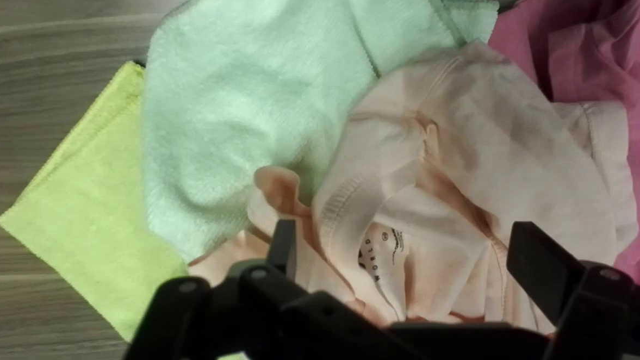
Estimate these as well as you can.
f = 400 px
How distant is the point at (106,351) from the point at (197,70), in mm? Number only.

238

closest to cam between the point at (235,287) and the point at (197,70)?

point at (235,287)

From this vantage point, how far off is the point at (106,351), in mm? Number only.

323

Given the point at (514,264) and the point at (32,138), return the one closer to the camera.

point at (514,264)

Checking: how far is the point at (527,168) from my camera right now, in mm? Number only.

203

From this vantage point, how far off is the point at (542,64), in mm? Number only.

235

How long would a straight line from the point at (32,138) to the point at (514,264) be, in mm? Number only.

305

